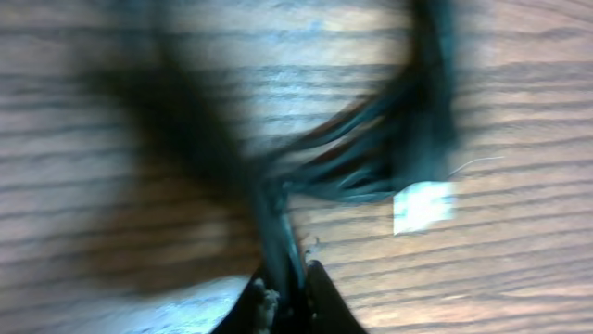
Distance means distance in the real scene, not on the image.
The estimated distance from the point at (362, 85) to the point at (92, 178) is 4 inches.
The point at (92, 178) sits 3 inches from the camera.
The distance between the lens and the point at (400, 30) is 4 inches.
